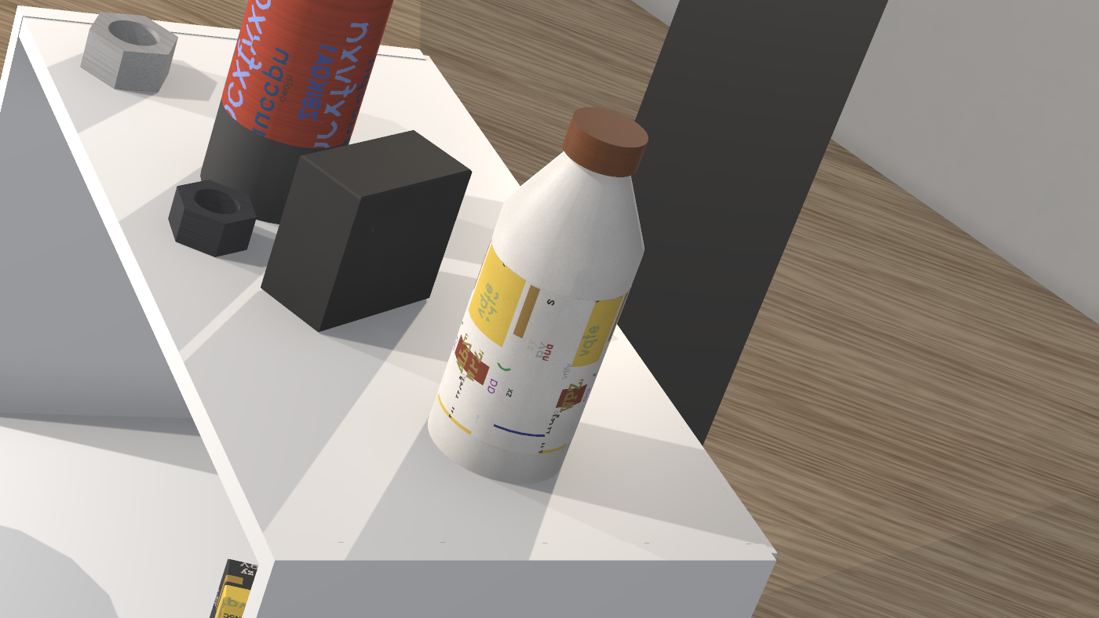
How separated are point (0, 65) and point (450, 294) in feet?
9.233

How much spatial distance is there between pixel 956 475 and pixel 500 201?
2.524 meters

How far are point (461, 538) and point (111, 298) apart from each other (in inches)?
16.98

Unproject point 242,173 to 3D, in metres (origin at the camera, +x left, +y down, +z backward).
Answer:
(0.135, -0.060, -1.094)

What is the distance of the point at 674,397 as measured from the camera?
8.232ft

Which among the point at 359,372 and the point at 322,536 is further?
the point at 359,372

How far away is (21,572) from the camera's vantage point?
48.08 inches

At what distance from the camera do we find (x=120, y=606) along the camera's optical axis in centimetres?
122.3

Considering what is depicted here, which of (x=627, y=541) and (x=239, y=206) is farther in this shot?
(x=239, y=206)

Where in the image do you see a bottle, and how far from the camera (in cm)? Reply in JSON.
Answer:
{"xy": [544, 307], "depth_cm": 94.6}

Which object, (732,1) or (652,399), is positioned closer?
(652,399)

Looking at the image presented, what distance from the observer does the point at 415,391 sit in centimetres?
102.2

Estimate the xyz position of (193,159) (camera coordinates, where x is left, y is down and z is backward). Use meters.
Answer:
(0.162, -0.068, -1.132)

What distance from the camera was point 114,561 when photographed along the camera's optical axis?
4.106 feet

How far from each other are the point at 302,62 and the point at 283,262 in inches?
3.53

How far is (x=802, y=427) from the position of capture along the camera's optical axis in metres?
3.603

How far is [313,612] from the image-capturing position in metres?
0.916

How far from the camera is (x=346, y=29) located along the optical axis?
1061 millimetres
